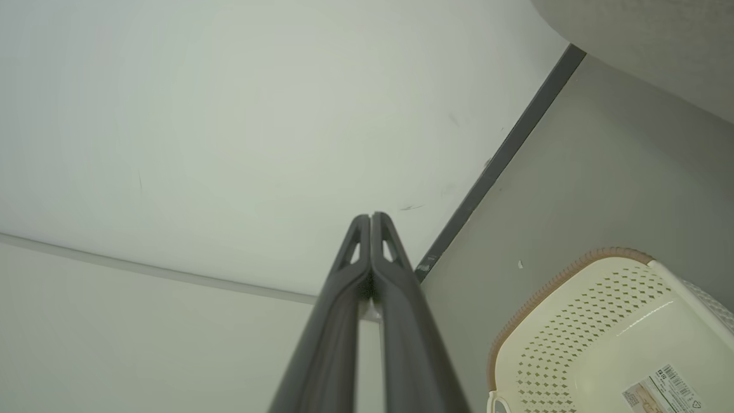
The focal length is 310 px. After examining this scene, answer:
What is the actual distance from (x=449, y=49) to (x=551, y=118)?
258 mm

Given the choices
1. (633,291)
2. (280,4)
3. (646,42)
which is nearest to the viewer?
(646,42)

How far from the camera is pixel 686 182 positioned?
0.402 metres

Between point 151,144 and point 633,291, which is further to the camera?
point 151,144

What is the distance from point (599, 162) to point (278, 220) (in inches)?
26.72

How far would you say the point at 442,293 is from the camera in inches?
34.13

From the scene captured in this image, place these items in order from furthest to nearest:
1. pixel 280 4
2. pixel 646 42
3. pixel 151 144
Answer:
pixel 151 144 > pixel 280 4 > pixel 646 42

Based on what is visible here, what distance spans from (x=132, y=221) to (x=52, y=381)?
373mm

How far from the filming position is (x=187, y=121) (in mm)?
627

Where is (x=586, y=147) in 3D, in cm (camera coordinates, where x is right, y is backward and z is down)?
(38.1, -55.8, -10.2)

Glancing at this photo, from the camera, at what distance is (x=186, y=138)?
0.650 m

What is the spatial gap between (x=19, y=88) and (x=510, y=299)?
103.1 cm

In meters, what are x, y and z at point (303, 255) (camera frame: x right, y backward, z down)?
(-0.178, -0.896, 0.141)

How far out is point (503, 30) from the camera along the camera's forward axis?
22.32 inches

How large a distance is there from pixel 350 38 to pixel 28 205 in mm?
861

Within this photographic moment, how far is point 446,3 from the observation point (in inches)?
21.02

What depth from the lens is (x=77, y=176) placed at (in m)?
0.678

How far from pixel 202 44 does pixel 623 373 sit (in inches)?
31.93

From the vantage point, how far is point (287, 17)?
0.528 m

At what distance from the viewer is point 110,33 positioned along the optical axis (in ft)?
1.684

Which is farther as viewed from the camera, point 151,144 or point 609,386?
point 151,144

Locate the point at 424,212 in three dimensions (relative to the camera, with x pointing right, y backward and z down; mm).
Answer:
(149, -823, 17)

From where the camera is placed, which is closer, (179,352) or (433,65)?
(433,65)
